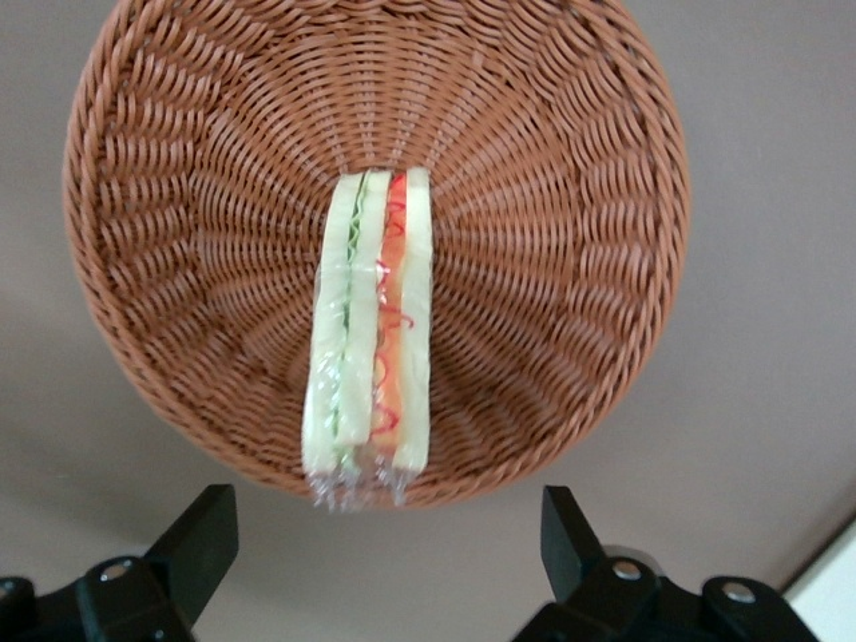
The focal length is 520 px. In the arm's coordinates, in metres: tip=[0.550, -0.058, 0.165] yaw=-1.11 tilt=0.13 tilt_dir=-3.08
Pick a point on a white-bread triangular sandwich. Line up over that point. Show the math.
White-bread triangular sandwich: pixel (371, 343)
Where the gripper would land: (405, 431)
Error right in the picture: about -0.016 m
Error up in the picture: about 0.029 m
Picture right, in the arm's axes = (cos(yaw), sin(yaw)) = (cos(-1.11), sin(-1.11)) = (0.445, -0.896)
Picture up, in the arm's axes = (-sin(yaw), cos(yaw)) = (0.896, 0.445)
Move = error right * picture right + error up * picture up = -0.016 * (0.445, -0.896) + 0.029 * (0.896, 0.445) = (0.019, 0.027) m
New position = tip + move = (0.550, -0.058) + (0.019, 0.027) = (0.569, -0.031) m
Distance to move = sqrt(0.019^2 + 0.027^2) = 0.033 m
Lined up to begin with (within 0.02 m)? 0.033 >= 0.02, so no
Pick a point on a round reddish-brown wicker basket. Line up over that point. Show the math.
Round reddish-brown wicker basket: pixel (173, 201)
Where the gripper would land: (405, 431)
Error right in the picture: about -0.134 m
Error up in the picture: about 0.085 m
Picture right, in the arm's axes = (cos(yaw), sin(yaw)) = (cos(-1.11), sin(-1.11)) = (0.445, -0.896)
Picture up, in the arm's axes = (-sin(yaw), cos(yaw)) = (0.896, 0.445)
Move = error right * picture right + error up * picture up = -0.134 * (0.445, -0.896) + 0.085 * (0.896, 0.445) = (0.017, 0.158) m
New position = tip + move = (0.550, -0.058) + (0.017, 0.158) = (0.567, 0.100) m
Distance to move = sqrt(0.017^2 + 0.158^2) = 0.159 m
Lined up to begin with (within 0.02 m)? 0.159 >= 0.02, so no
